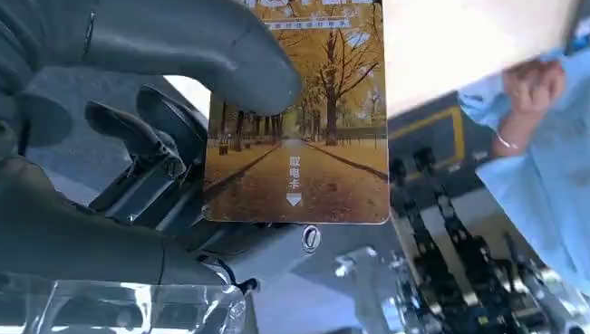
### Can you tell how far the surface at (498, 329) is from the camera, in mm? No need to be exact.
about 1835 mm

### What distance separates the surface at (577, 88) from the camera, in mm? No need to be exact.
about 725 mm

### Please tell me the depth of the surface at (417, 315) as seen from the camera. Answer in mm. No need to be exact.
about 1987 mm

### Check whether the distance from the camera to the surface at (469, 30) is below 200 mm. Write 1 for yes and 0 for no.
0

